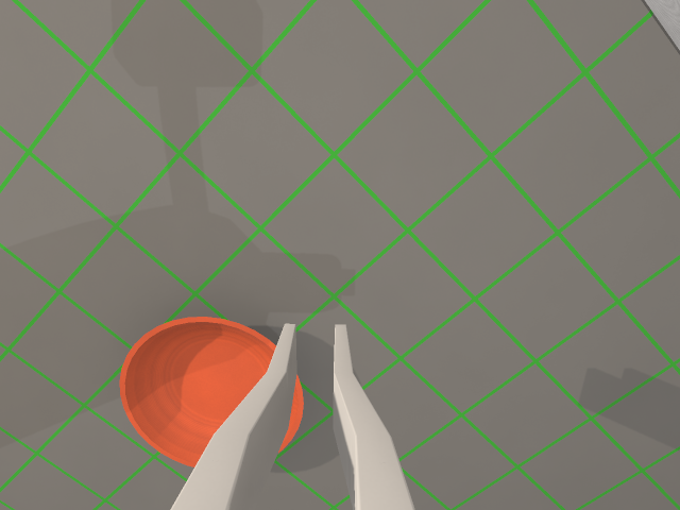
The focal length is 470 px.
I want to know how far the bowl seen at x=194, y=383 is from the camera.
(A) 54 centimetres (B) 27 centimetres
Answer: B
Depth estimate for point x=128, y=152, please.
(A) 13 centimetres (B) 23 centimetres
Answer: B
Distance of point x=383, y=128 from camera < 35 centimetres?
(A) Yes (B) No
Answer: A
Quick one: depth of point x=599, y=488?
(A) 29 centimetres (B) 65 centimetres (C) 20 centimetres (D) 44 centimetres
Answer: A
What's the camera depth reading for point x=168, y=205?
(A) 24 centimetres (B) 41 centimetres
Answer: A
